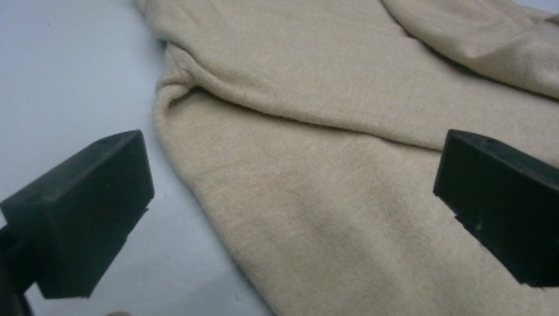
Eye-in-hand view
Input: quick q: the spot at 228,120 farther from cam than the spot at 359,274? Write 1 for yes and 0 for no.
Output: 1
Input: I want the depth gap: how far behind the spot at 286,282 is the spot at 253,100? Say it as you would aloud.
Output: Six centimetres
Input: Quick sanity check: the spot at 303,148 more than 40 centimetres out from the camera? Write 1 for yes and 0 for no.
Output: 0
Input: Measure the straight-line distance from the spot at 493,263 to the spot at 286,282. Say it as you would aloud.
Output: Nine centimetres
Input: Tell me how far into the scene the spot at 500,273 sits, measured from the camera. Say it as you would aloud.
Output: Twelve centimetres
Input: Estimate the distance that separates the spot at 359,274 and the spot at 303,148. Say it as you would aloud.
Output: Seven centimetres
